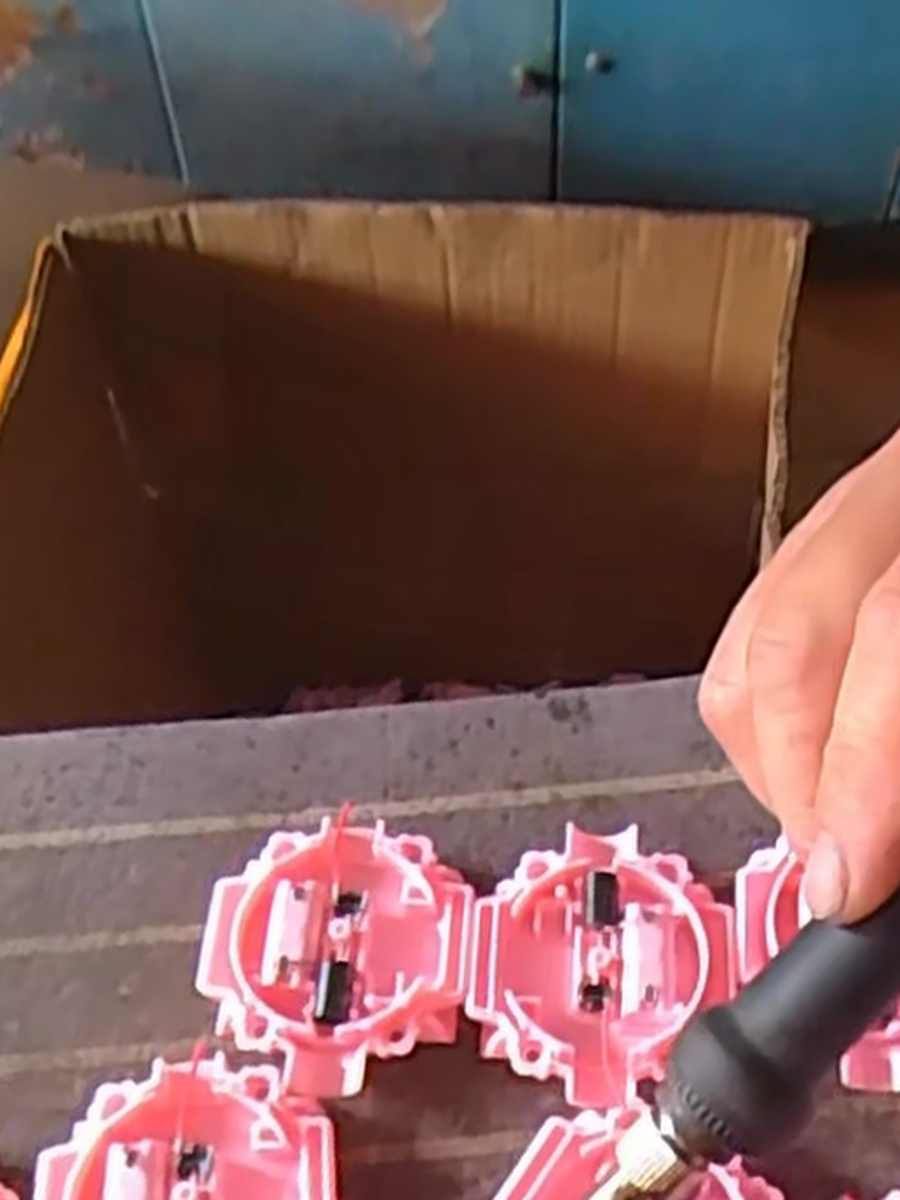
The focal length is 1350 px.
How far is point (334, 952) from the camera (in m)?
0.266
